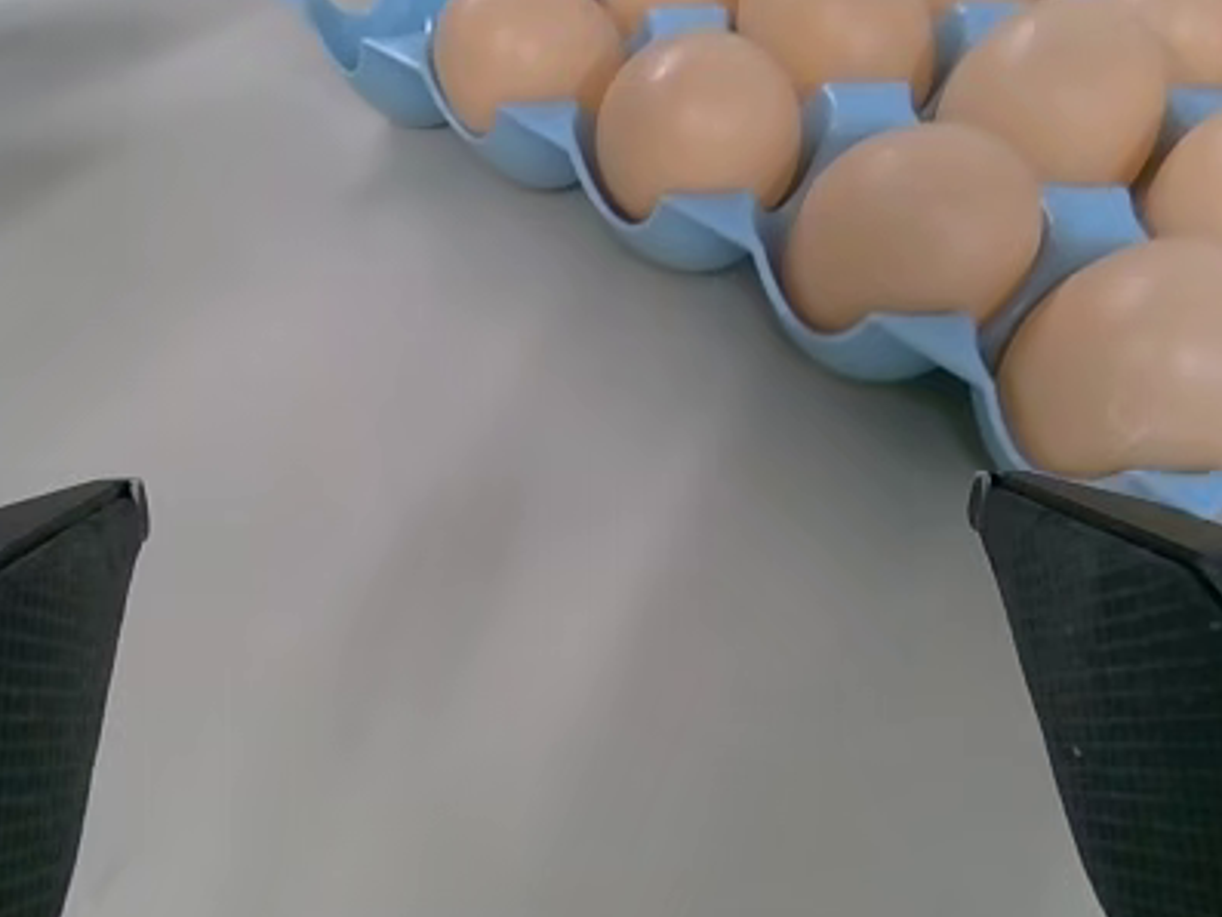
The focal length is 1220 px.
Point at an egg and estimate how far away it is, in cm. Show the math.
Location: (700, 112)
Opposite edges: (596, 134), (798, 111)
Size in pixels = √((798 - 596)² + (134 - 111)²) = 203 px
Real size ≈ 3.9 cm
Depth = focal length · real size / size in pixels = 1220 · 3.9 / 203 = 23.4 cm
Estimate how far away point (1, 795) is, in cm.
7.2
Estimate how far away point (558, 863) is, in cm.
17.3
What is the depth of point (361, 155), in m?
0.30
